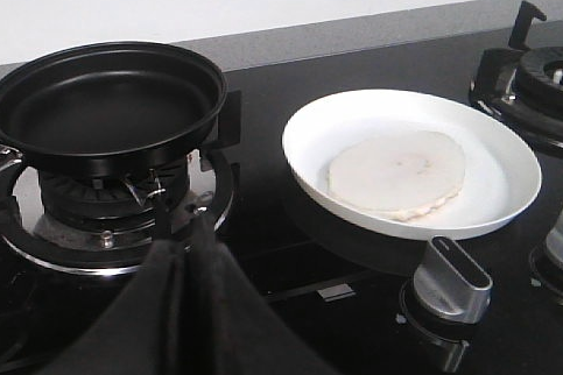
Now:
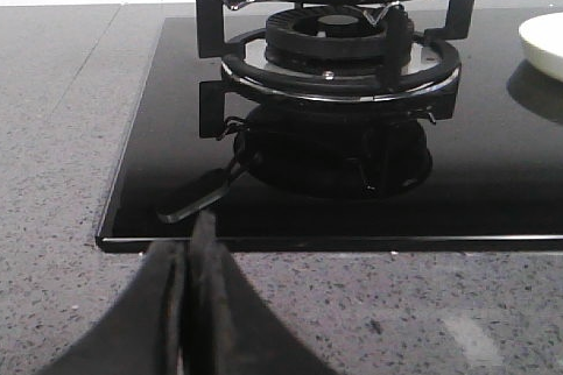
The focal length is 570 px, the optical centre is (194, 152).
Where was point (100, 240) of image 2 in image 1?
out of view
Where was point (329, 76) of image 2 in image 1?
[107, 239]
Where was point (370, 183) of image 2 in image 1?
out of view
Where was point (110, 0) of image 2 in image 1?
out of view
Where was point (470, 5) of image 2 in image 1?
[238, 115]
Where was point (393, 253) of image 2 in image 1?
out of view
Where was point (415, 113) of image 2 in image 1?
hidden
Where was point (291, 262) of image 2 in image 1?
out of view
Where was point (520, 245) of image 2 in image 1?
out of view
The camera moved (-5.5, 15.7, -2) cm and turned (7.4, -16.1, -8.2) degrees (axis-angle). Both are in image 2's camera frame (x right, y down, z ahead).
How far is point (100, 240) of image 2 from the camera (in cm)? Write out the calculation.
In image 1: out of view, so can't triangulate
Depth by eye ≈ 25.2 cm
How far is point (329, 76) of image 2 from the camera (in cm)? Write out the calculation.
In image 1: (107, 239)
Lens distortion: small
Corrected for the turn = (107, 239) rotated by (-7.4, 16.1, 8.2) degrees = (251, 314)
Parallax in y = 314 − 76 = 238 px
Pixels from centre = 314 − 152 = 162 px
Depth = (focal length × move down − pixels from centre × move ahead) ÷ parallax = (570 × 15.7 − 162 × (-2)) ÷ 238 = (8949 − (-324)) ÷ 238 = 9273 ÷ 238 = 39.0 cm
